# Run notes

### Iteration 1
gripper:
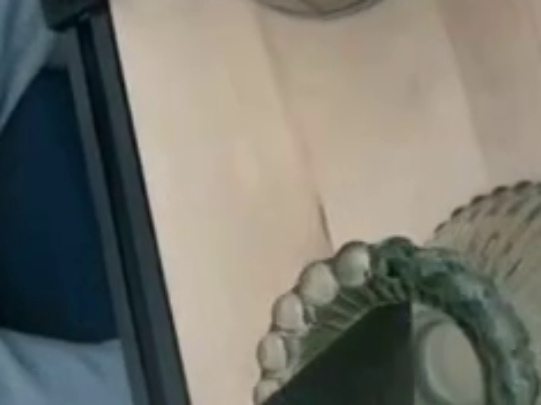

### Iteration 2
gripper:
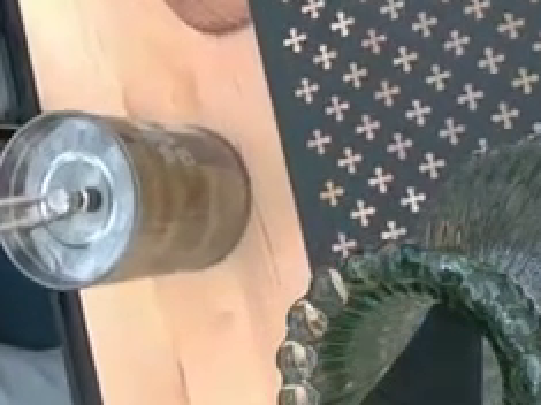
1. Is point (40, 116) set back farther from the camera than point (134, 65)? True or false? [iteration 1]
true
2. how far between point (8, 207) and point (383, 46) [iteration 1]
544 mm
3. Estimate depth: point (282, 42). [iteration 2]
232 mm
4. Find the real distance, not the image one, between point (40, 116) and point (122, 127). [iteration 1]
472 mm
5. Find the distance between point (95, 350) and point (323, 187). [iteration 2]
264 mm
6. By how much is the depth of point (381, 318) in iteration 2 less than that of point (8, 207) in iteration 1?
575 mm
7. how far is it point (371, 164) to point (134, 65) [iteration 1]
89 mm
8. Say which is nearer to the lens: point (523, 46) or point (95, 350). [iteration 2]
point (523, 46)
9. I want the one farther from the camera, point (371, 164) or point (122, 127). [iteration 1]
point (122, 127)
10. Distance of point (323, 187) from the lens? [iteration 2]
227 mm
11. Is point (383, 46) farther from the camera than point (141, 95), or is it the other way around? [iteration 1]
point (141, 95)
